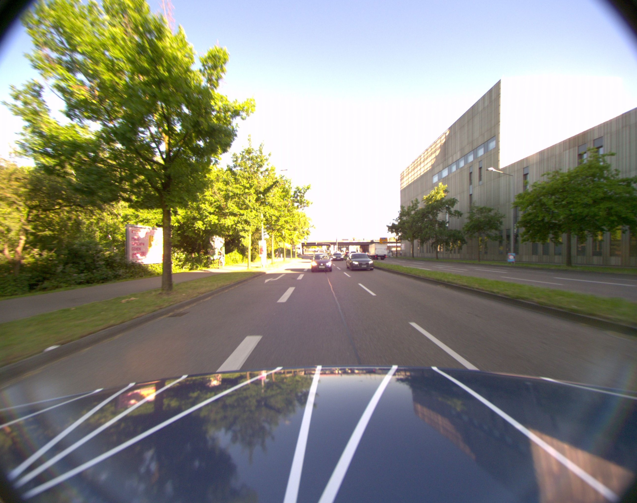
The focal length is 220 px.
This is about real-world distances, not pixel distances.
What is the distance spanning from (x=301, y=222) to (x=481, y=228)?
25984 millimetres

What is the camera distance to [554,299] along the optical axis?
578cm

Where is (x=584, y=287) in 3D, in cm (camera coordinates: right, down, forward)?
(1102, 139, 932)

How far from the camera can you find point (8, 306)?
693 centimetres

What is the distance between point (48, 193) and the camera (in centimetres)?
903

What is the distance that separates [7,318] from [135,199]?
4397 mm

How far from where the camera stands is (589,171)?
16.8 m

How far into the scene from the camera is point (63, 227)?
31.8 ft

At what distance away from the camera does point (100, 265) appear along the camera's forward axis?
13048mm

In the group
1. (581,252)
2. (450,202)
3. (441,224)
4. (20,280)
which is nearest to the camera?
(20,280)

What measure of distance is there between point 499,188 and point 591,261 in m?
15.3

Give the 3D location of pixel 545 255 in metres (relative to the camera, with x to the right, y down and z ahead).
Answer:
(27.08, 0.20, 26.82)

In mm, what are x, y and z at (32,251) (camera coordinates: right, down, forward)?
(-13773, -98, 10720)

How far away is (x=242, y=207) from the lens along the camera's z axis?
1775cm

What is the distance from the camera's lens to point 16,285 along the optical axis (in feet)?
31.2

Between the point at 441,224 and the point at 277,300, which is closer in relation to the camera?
the point at 277,300

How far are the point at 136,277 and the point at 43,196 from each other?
6.65m

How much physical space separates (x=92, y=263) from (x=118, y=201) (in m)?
9.54

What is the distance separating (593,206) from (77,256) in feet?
110

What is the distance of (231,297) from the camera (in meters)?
8.74

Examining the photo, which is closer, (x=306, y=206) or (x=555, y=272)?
(x=555, y=272)

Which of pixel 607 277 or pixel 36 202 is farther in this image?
pixel 607 277

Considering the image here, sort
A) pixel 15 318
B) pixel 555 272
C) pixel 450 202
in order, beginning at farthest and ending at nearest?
pixel 450 202 > pixel 555 272 > pixel 15 318
